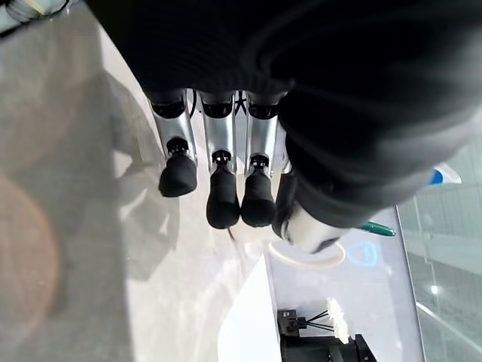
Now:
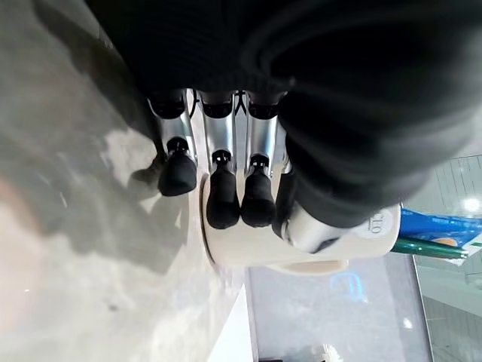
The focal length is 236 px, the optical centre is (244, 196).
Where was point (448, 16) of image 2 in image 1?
on the gripper
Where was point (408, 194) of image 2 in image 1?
on the gripper
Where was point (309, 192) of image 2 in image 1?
on the gripper
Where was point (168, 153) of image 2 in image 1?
on the gripper
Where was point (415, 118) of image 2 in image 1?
on the gripper
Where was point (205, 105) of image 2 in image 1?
on the gripper
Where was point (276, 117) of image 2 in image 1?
on the gripper
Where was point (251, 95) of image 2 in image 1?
on the gripper
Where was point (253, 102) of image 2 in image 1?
on the gripper
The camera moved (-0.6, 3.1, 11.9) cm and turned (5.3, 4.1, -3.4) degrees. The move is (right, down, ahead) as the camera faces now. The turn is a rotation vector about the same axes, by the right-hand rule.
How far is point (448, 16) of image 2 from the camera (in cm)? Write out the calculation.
Same point in image 1: it moves with the camera, so can't triangulate
Estimated depth ≈ 3.4 cm
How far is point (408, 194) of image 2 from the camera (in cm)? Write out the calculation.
Same point in image 1: it moves with the camera, so can't triangulate
Estimated depth ≈ 6.3 cm
